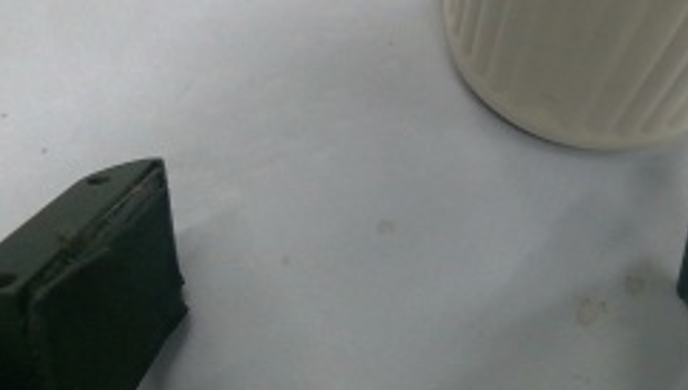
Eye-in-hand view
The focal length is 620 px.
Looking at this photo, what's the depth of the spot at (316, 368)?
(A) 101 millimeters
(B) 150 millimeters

A

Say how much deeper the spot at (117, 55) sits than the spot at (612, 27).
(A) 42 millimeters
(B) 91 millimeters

A

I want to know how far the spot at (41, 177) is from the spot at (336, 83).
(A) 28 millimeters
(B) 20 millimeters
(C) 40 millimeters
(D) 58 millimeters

D

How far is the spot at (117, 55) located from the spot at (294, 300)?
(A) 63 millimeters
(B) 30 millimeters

A

